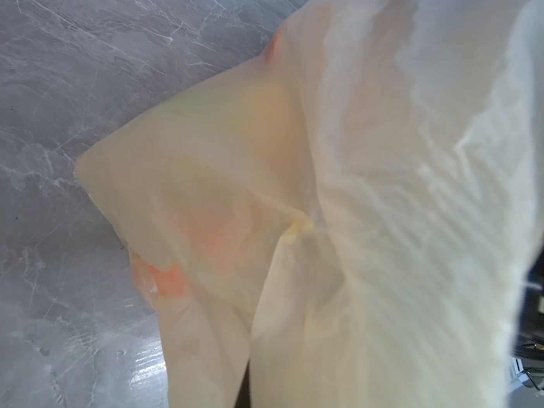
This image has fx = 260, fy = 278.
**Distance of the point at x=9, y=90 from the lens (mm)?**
214

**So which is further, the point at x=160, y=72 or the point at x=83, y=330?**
point at x=160, y=72

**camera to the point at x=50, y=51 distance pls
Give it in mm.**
226

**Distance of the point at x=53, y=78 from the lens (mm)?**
225

